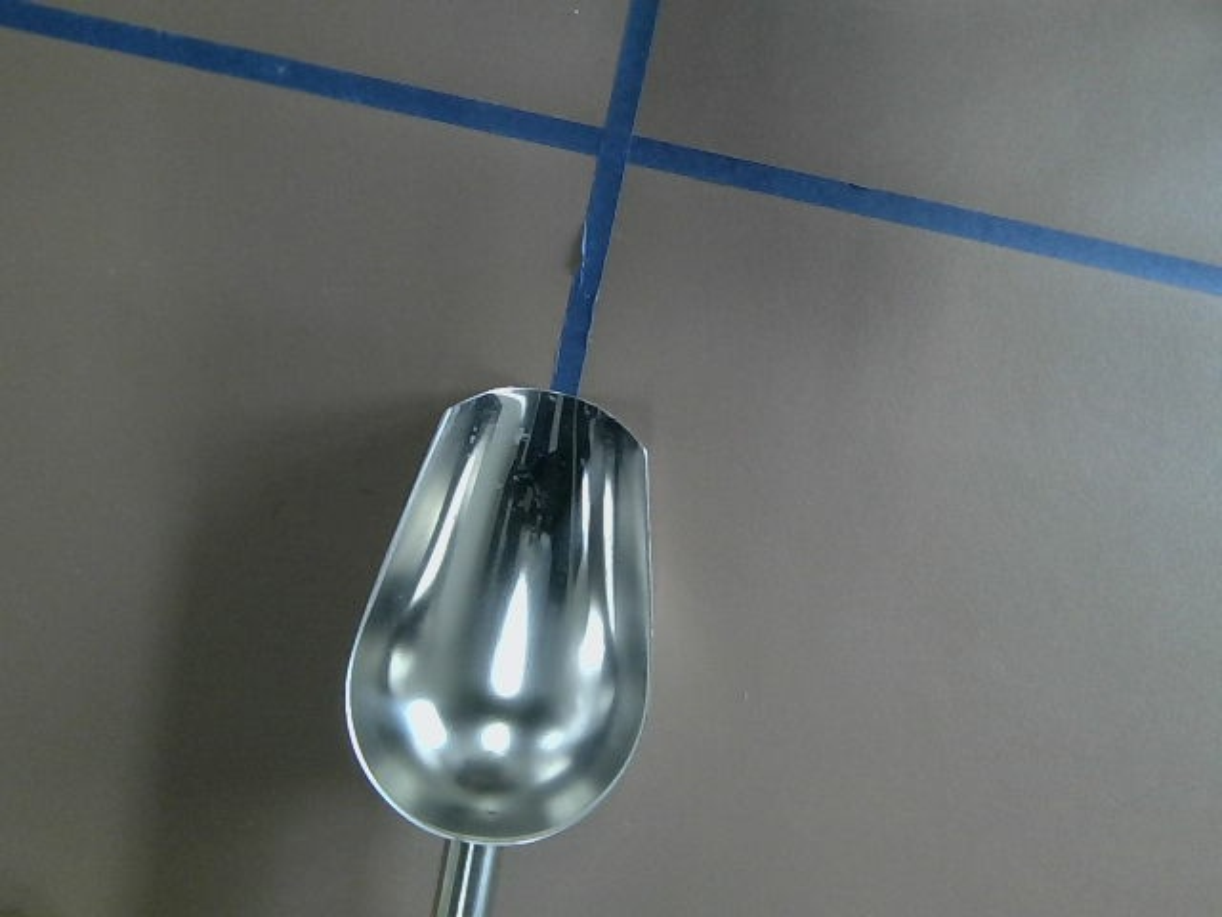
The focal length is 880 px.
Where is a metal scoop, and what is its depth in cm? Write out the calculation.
Location: (499, 669)
Endpoints: (356, 641), (649, 665)
Span in the image = √((649 - 356)² + (665 - 641)²) = 294 px
Actual span ≈ 9.8 cm
Distance from the camera = focal length · actual span / span in the image = 880 · 9.8 / 294 = 29.3 cm
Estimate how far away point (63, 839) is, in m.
0.33
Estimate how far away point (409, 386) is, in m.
0.32
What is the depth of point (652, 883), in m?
0.34
